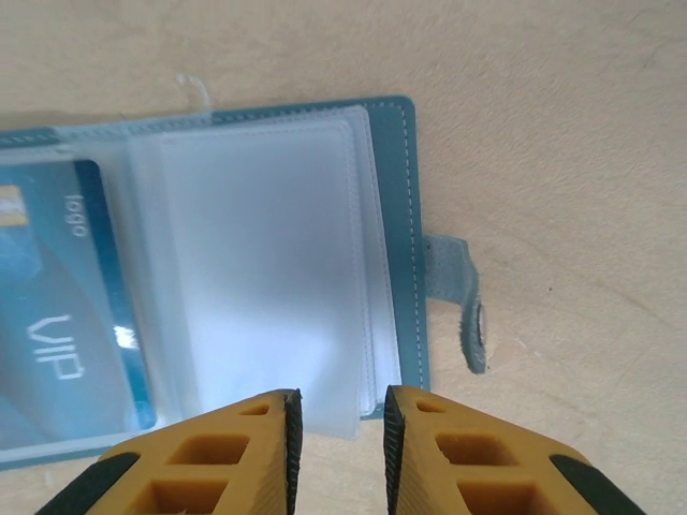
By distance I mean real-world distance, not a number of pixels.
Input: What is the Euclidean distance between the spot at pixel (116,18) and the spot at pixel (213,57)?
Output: 2.7 centimeters
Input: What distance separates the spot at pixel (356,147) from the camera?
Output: 12.2 centimeters
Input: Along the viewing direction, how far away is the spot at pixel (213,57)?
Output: 12.0 centimeters
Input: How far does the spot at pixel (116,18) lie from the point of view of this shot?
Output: 11.6 centimeters
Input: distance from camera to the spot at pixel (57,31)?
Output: 11.6 centimeters
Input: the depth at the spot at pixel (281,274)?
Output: 12.7 centimeters
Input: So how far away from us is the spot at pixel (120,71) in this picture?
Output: 11.9 centimeters
